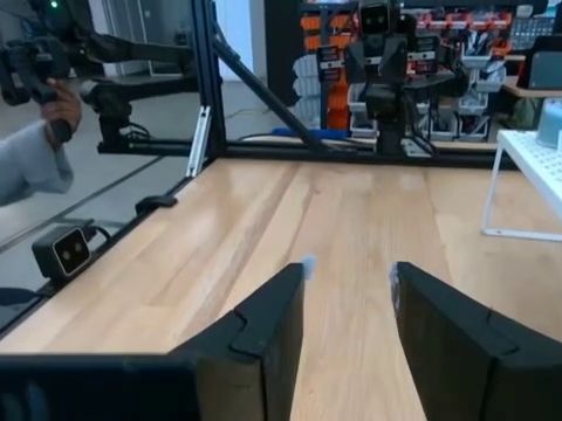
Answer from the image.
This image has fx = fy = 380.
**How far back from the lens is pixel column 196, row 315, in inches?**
15.0 inches

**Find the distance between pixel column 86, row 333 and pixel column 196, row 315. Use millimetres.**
101 millimetres

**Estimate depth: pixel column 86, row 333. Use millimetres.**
368 millimetres

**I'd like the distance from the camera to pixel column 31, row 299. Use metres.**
0.424 metres

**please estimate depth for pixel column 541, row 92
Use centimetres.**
193.5 centimetres

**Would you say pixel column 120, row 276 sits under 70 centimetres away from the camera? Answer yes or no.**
yes

